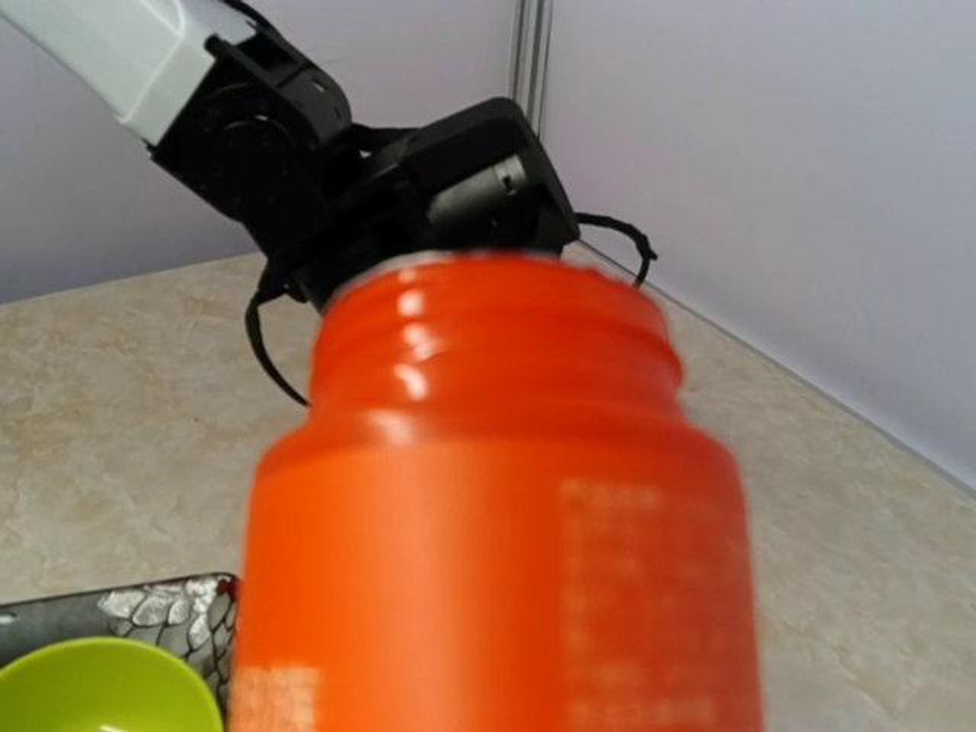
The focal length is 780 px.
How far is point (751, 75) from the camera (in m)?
0.64
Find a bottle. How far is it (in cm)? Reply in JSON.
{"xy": [496, 532], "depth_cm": 5.5}
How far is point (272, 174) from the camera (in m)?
0.30
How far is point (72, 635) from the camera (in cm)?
34.3
